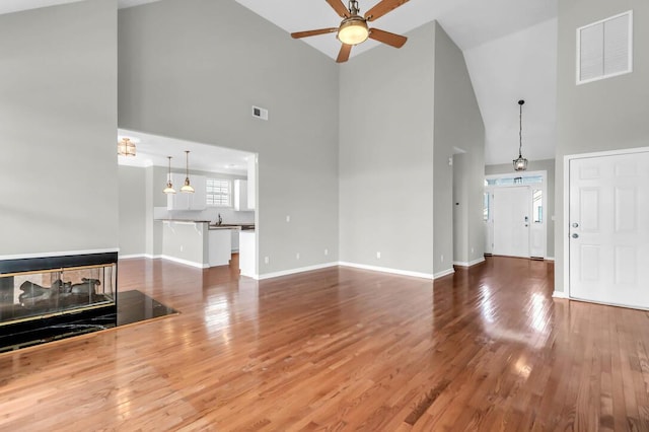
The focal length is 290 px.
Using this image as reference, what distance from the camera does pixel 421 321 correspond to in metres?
3.47

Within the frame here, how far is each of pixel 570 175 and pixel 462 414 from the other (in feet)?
13.4

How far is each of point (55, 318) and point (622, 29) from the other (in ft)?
25.9

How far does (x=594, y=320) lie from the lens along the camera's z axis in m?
3.47

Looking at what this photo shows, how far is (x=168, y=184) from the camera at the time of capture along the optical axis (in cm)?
826

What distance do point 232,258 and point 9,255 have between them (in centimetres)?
573

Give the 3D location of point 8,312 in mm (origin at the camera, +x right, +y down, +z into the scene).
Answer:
(-3294, 1010, 3062)

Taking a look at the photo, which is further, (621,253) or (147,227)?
(147,227)

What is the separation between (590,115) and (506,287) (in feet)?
9.42

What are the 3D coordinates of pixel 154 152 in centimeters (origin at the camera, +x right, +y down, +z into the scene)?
(-417, -156, 721)

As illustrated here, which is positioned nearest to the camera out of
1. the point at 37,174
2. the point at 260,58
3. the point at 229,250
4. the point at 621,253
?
the point at 37,174

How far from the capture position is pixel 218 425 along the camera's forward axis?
1.75 m

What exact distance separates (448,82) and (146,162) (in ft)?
27.5

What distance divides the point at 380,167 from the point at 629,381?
194 inches

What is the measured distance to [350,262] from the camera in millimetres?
6988

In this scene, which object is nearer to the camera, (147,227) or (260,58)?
(260,58)

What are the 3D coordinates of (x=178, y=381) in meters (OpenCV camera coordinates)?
(-1.10, 1.26, 2.22)

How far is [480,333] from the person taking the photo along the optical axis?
313 centimetres

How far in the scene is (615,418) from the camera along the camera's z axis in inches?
72.0

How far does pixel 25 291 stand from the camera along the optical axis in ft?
10.3

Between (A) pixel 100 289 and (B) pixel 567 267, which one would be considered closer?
(A) pixel 100 289

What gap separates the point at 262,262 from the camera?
224 inches

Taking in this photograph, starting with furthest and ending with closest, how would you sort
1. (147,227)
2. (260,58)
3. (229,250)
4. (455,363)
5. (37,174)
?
(147,227) → (229,250) → (260,58) → (37,174) → (455,363)
